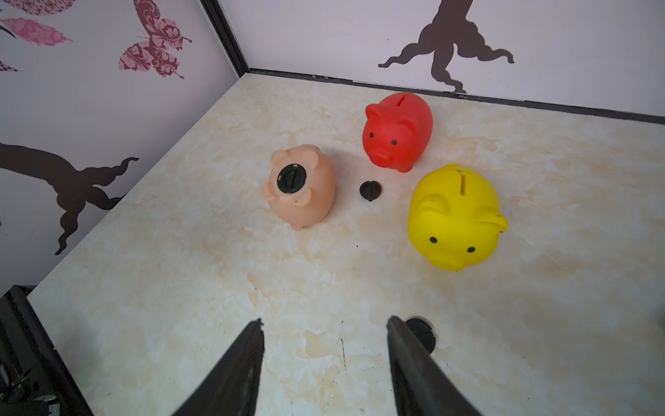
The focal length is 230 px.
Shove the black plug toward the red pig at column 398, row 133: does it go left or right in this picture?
Right

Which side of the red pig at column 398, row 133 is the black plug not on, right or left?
Right

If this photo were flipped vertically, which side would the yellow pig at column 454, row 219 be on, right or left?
Right

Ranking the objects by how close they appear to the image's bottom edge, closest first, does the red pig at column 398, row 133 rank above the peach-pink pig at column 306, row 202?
No

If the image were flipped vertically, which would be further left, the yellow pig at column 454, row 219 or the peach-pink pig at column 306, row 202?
The peach-pink pig

